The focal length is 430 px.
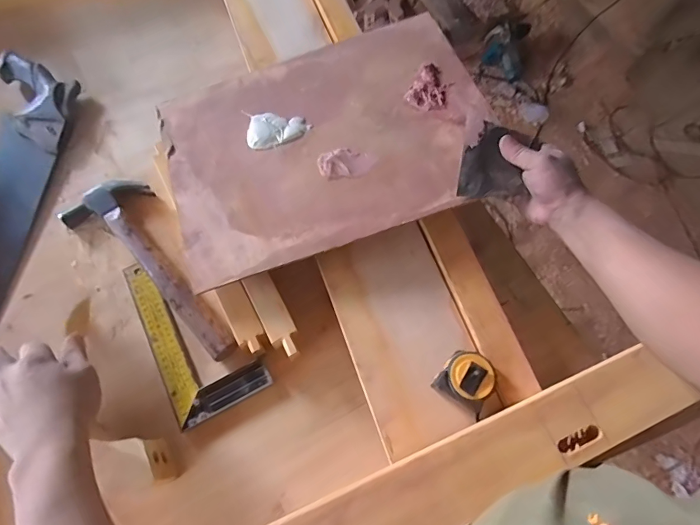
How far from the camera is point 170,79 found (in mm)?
759

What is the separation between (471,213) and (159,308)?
1.552ft

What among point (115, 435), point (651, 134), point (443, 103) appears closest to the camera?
point (115, 435)

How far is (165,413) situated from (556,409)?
0.470 m

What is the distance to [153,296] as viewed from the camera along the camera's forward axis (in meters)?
0.601

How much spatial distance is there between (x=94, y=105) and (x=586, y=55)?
1.770m

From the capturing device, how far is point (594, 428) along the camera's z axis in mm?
445

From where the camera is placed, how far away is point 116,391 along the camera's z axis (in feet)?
1.834

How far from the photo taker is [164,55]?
0.769 metres

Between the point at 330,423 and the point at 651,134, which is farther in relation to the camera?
the point at 651,134

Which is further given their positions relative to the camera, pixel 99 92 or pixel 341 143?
pixel 99 92

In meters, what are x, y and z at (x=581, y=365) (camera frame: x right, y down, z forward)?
(0.324, 0.144, 0.597)

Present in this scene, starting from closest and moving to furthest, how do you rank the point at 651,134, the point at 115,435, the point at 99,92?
the point at 115,435, the point at 99,92, the point at 651,134

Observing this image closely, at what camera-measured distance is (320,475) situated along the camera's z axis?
0.542 m

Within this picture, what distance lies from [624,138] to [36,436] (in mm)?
2022

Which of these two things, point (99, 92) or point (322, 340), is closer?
point (322, 340)

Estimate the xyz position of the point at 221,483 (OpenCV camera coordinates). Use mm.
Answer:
(-155, 266, 515)

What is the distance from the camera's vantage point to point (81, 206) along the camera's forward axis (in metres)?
0.627

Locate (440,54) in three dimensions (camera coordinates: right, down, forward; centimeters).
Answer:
(13.5, -31.1, 63.7)

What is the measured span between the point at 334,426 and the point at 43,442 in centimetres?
32.0

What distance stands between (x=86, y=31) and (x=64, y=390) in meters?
0.713

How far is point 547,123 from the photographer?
1687 mm

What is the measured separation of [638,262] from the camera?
16.80 inches
